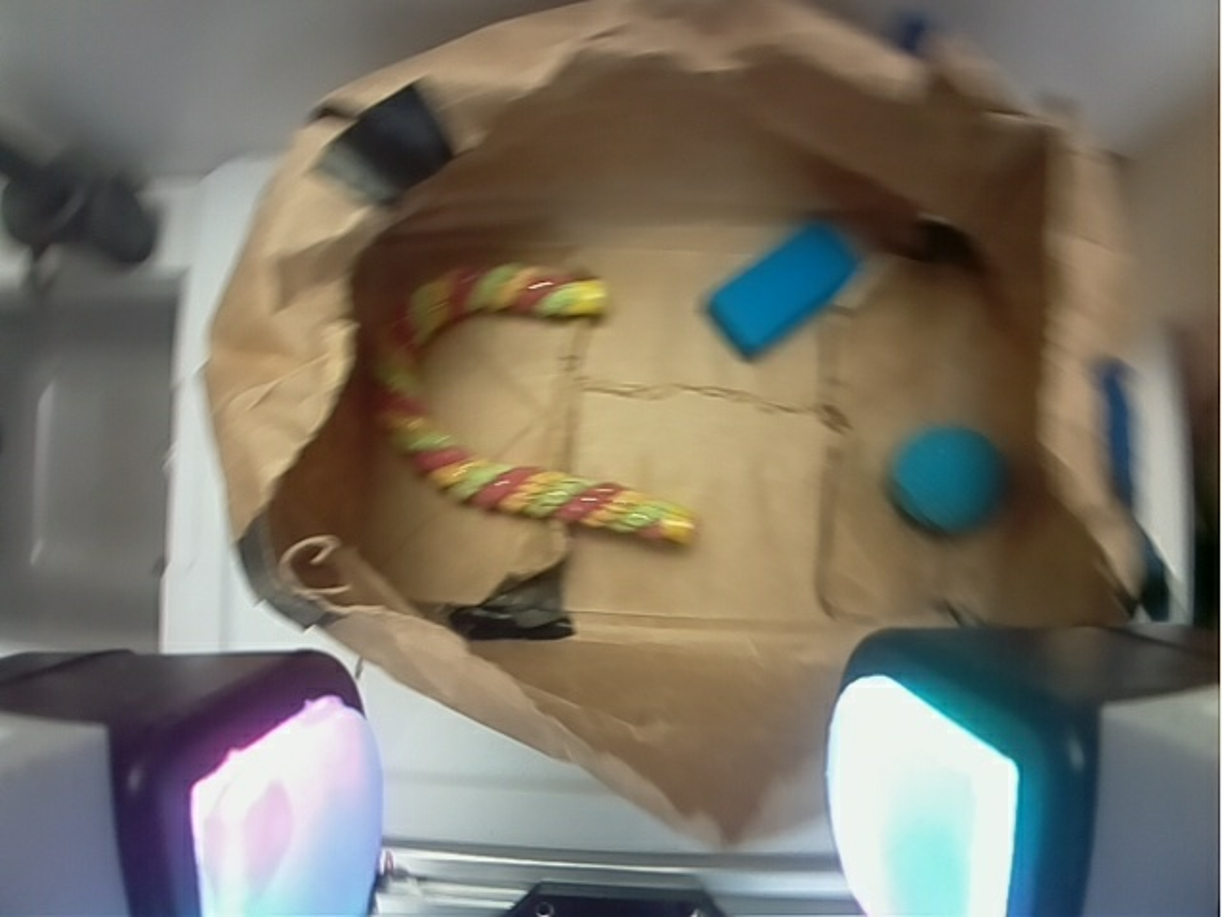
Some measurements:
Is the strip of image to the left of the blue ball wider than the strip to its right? yes
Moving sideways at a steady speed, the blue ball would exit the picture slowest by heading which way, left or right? left
